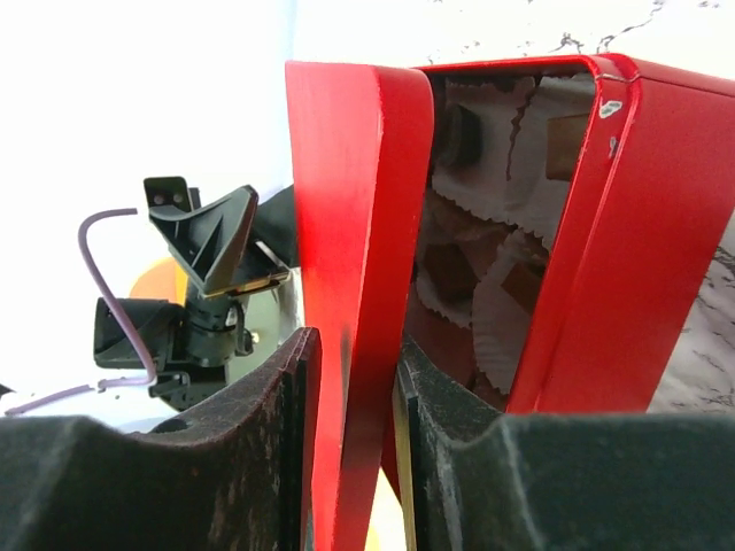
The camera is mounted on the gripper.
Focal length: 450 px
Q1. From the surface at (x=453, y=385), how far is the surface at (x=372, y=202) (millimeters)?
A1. About 42 millimeters.

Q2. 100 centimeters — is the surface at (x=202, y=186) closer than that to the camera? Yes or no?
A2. yes

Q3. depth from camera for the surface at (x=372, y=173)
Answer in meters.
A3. Roughly 0.098 meters from the viewpoint.

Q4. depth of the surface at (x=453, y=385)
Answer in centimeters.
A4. 9.3 centimeters or so.

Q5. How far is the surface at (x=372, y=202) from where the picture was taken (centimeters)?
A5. That's 9.9 centimeters.

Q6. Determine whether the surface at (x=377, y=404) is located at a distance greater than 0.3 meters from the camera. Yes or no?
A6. no

